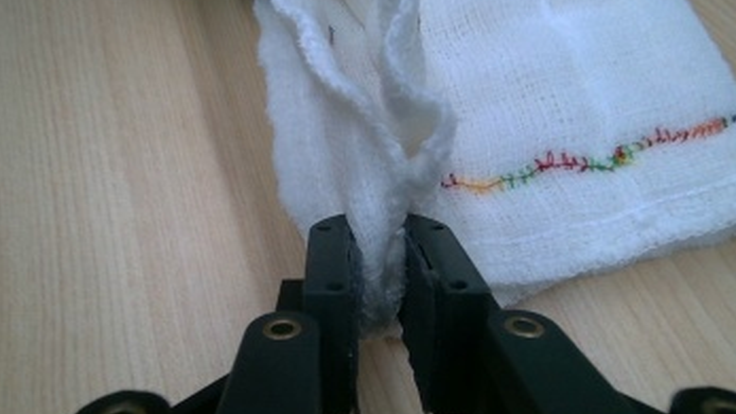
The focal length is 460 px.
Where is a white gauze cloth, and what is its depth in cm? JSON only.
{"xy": [505, 98], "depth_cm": 11.5}
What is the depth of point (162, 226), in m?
0.128
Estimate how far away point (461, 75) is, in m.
0.122
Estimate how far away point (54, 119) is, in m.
0.140
